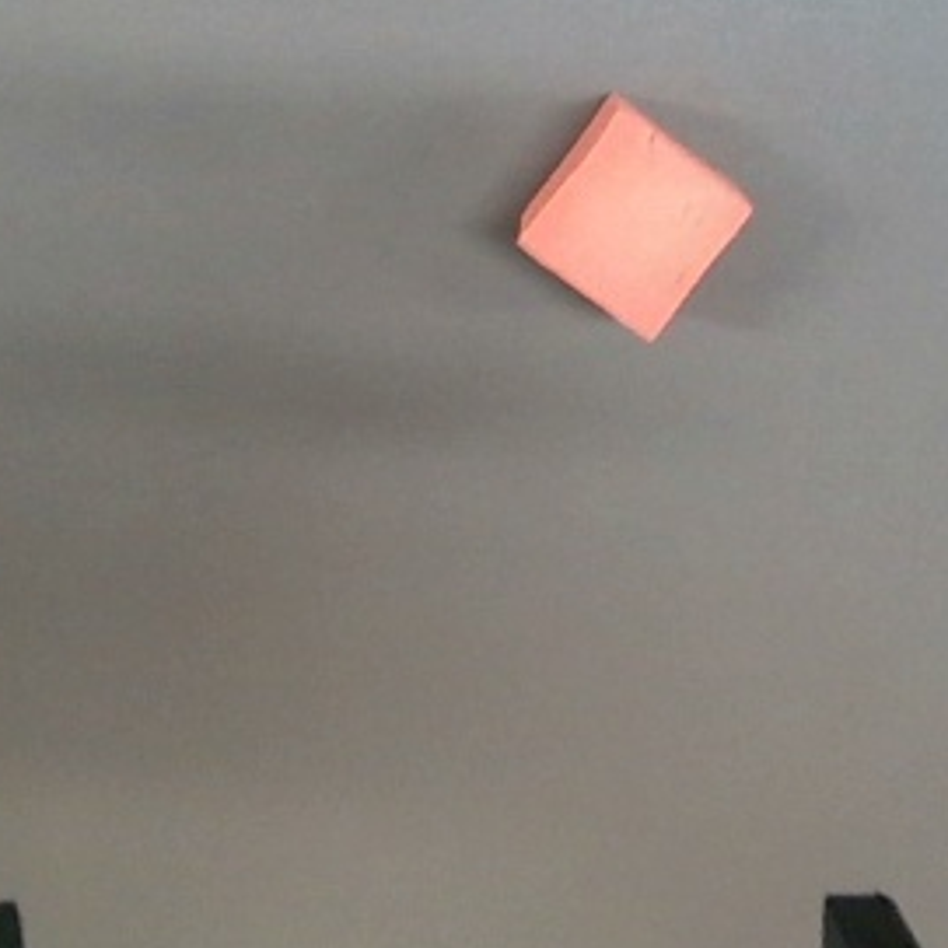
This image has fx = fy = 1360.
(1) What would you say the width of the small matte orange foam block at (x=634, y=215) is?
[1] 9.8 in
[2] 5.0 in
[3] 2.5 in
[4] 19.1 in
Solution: 3
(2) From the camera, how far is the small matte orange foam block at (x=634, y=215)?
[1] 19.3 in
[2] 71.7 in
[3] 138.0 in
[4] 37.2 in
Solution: 1
